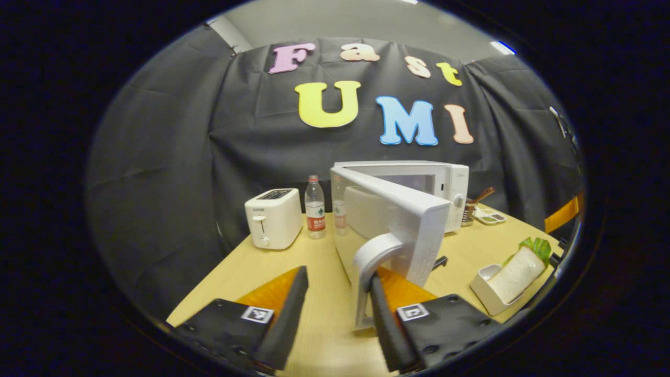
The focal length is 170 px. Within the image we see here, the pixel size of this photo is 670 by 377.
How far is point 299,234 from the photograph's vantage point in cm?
61.6

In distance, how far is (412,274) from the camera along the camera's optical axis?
0.103m

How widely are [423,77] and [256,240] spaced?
54.90 inches

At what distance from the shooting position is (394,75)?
2.498ft

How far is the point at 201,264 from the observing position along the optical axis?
0.554 meters

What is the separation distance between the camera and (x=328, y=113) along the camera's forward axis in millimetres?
783

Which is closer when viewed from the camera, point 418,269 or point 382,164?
point 418,269

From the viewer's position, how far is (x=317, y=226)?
579 millimetres

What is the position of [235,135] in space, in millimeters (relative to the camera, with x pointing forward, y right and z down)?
(737, -530, -340)

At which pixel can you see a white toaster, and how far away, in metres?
[273,217], 0.467 metres

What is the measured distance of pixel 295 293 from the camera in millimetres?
89

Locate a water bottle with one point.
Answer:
(315, 207)

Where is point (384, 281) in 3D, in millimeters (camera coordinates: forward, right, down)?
(99, 35, 72)

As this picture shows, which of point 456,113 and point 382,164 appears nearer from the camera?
point 382,164

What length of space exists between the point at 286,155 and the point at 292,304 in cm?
79.8

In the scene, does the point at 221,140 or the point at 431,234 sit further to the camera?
the point at 221,140

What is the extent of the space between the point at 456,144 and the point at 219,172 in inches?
56.31

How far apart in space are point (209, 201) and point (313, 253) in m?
0.653

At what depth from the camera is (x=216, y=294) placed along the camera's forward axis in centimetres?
24.9
